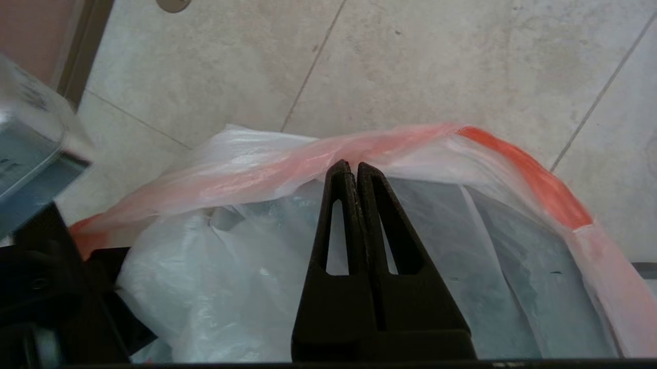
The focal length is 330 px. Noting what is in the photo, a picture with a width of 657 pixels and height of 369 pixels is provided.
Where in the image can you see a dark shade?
(462,257)

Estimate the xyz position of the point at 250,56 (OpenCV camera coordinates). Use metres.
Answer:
(-0.105, -0.172, 0.436)

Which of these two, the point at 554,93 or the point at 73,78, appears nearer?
the point at 554,93

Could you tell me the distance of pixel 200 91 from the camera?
17.88 inches

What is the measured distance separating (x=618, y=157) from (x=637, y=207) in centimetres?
5.8

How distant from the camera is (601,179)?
0.361 meters

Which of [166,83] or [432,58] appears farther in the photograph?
[166,83]

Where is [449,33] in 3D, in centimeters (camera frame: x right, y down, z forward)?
(14.1, -18.0, 38.6)

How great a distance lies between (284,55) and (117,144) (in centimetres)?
28.5

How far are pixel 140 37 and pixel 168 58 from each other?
0.053 metres

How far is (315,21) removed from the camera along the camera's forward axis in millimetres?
416

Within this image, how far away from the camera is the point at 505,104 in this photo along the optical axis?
1.239ft

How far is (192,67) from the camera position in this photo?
453 mm

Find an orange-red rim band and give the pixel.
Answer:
(534,179)

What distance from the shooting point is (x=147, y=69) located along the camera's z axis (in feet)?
1.531

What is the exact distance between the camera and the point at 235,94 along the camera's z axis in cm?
44.4

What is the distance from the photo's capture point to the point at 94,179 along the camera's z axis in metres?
0.501

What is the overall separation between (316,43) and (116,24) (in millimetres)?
297

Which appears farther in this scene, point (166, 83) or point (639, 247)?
point (166, 83)
